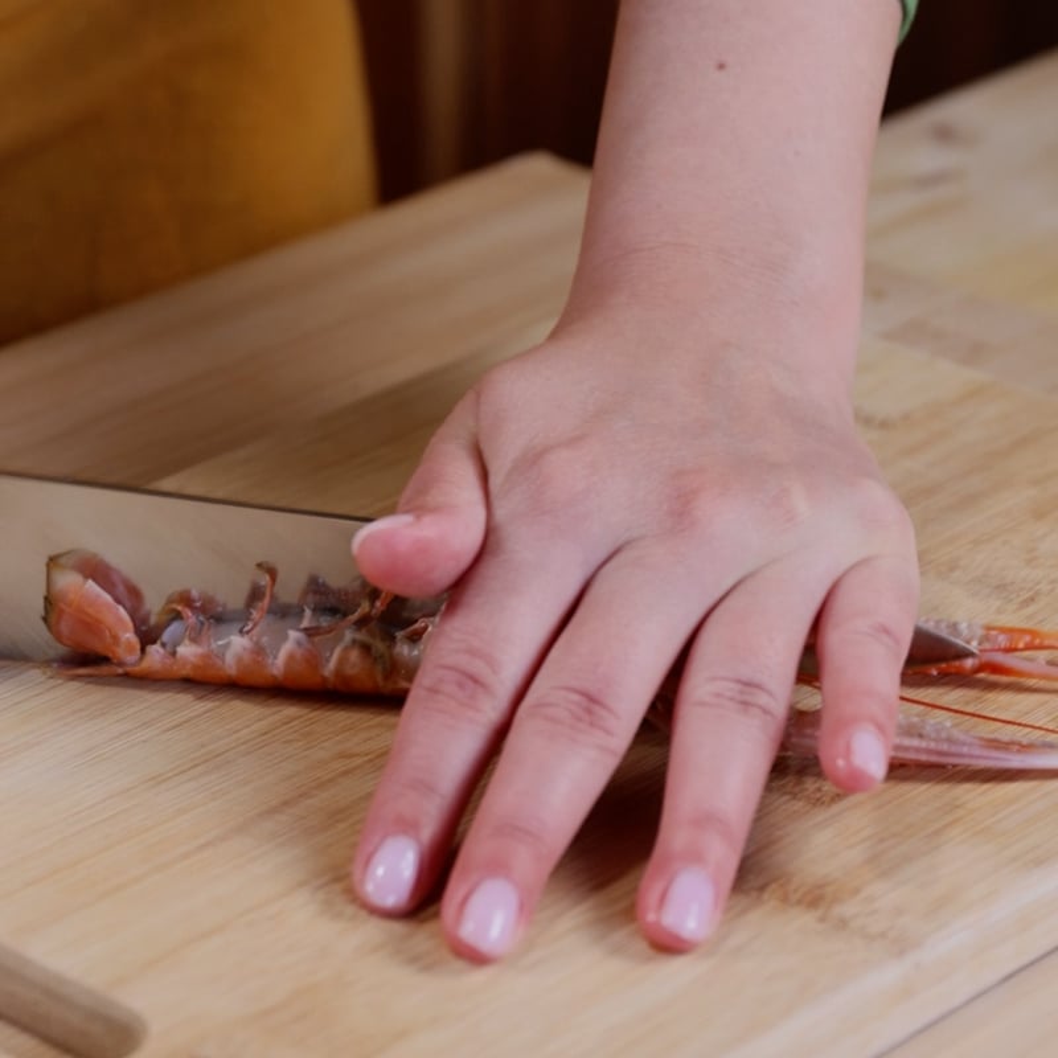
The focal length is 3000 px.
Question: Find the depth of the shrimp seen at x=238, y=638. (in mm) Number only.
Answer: 611

